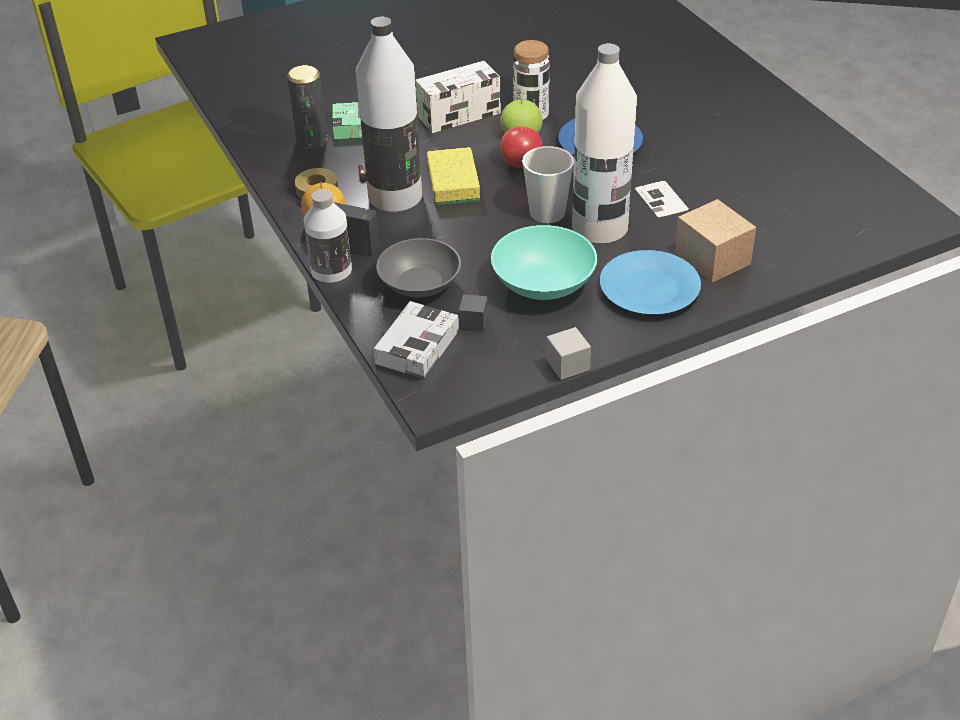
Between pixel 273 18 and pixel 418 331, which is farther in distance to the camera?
pixel 273 18

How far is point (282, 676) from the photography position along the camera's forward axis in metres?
2.577

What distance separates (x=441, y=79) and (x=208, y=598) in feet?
3.910

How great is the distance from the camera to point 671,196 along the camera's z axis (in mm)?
2112

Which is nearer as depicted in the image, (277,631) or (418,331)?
(418,331)

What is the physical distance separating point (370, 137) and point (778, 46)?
266.0cm

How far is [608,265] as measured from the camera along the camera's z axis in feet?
6.441

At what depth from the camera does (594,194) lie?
1.969m

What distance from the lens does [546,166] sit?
6.783 feet

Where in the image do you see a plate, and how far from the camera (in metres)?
[650, 282], 1.950 metres

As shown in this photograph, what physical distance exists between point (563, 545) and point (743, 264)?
0.538 meters

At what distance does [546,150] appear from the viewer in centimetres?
205.1

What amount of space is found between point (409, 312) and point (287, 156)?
1.644ft

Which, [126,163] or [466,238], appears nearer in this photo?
[466,238]

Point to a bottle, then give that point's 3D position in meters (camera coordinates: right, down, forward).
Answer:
[603, 150], at (0.180, -0.306, 1.913)

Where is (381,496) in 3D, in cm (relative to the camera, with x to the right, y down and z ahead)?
(-21.9, 30.3, 291.5)

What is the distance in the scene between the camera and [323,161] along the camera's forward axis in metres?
2.209

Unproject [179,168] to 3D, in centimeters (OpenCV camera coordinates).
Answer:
(-70.2, -44.7, 306.3)

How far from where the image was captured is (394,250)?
1978 mm
